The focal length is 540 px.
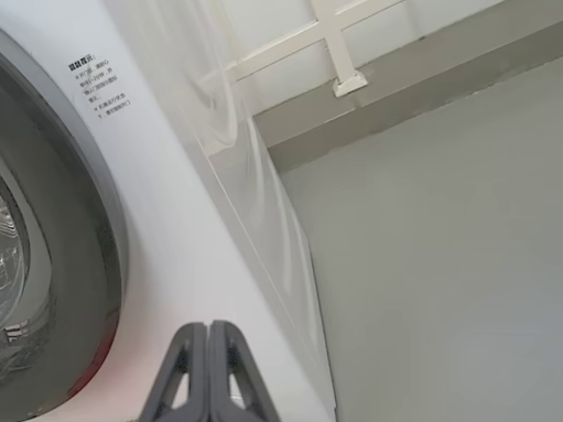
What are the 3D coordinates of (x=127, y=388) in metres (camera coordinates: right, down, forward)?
(-0.180, 0.207, 0.590)

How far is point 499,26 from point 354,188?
53.1 centimetres

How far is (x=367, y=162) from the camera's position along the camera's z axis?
1.276m

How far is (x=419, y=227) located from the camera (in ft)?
3.272

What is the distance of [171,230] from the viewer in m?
0.497

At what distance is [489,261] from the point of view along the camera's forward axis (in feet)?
2.801

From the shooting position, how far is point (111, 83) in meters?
0.433

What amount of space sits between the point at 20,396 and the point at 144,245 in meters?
0.233

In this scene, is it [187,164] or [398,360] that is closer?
[187,164]

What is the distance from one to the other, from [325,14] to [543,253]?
814mm

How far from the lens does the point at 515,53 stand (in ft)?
4.288

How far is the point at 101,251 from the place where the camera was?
0.445 meters

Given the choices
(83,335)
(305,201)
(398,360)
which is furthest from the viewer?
(305,201)

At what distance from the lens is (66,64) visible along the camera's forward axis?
42.3cm

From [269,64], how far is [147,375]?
3.347ft

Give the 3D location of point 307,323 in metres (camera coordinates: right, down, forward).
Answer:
(0.034, 0.152, 0.727)

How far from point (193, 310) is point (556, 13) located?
3.747ft

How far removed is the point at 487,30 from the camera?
1412 mm

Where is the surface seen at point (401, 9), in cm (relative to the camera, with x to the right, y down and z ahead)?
(29.0, -50.1, 151.5)

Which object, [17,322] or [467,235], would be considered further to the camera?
[467,235]

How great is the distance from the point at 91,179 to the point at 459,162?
857 millimetres

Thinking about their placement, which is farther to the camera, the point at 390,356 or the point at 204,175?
the point at 390,356

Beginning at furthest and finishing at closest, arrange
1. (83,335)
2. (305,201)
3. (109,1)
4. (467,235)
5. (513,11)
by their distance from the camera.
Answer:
1. (513,11)
2. (305,201)
3. (467,235)
4. (83,335)
5. (109,1)
